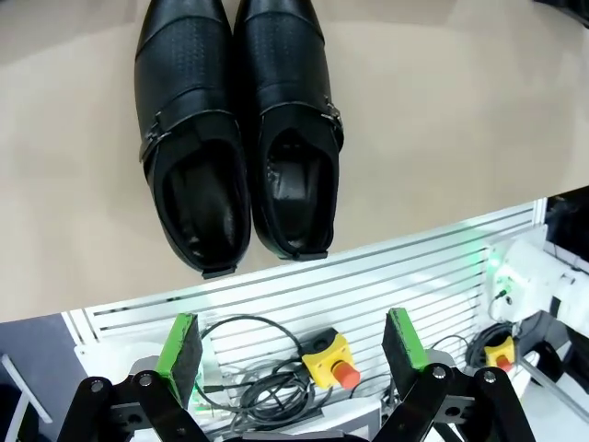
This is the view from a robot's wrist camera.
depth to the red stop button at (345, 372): 0.505 m
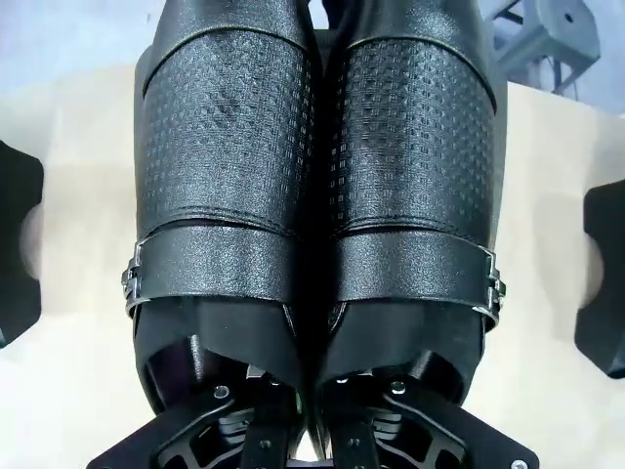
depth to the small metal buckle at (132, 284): 0.107 m
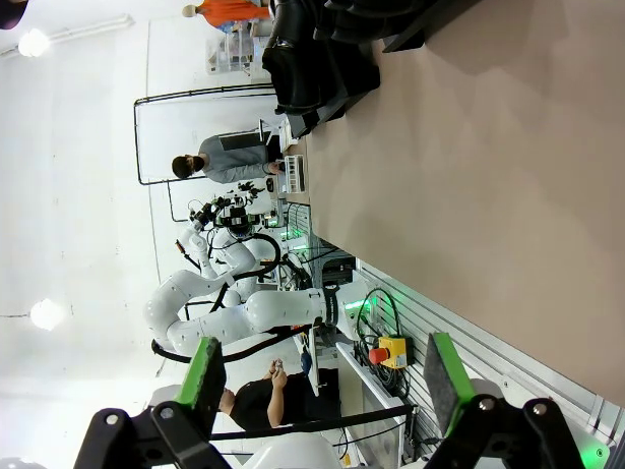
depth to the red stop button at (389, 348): 0.862 m
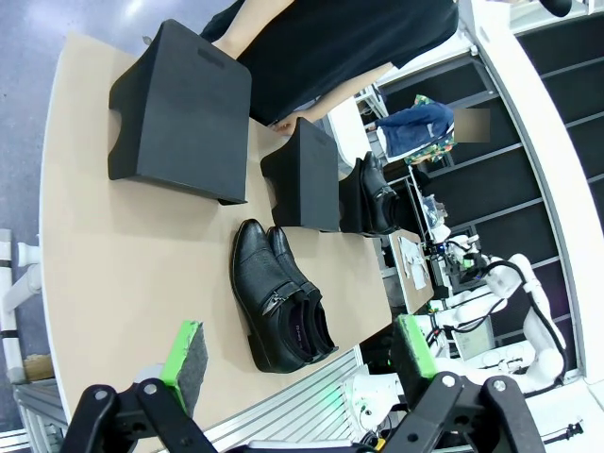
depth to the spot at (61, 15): 1.290 m
